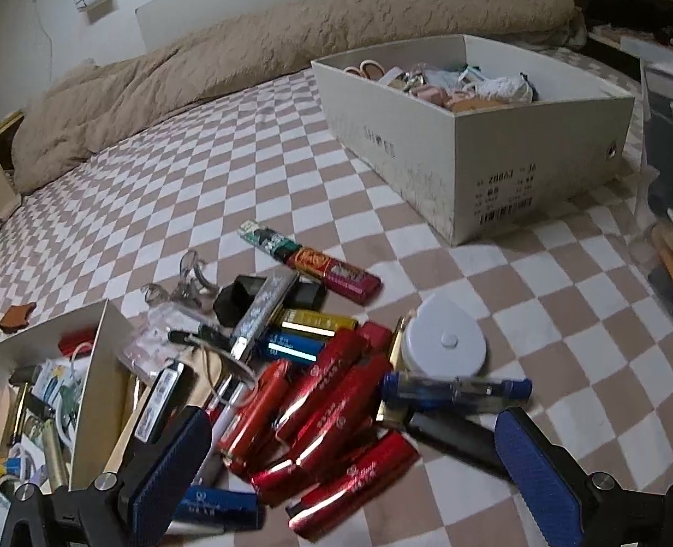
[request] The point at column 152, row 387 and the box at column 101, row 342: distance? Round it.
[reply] ~3 inches.
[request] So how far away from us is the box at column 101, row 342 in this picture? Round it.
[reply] ~8 inches.
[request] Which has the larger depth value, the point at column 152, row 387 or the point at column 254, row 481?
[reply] The point at column 152, row 387.
